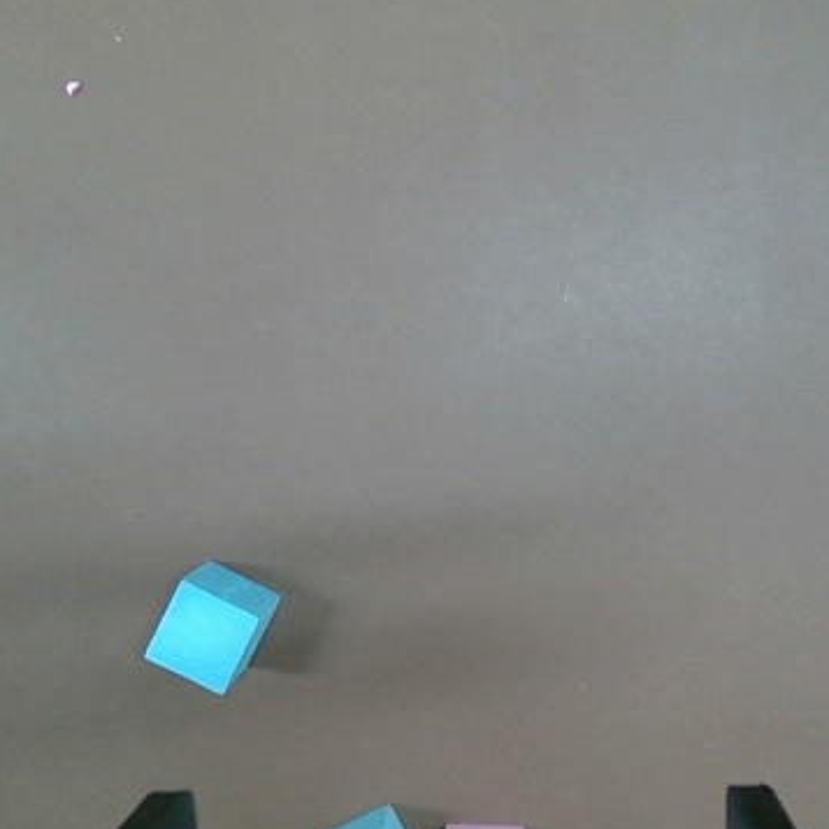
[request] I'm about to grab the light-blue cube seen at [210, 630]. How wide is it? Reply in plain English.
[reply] The light-blue cube seen at [210, 630] measures 6.3 cm across.
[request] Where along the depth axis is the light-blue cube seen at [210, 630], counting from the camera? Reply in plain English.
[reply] The light-blue cube seen at [210, 630] is at a depth of 59.6 cm.
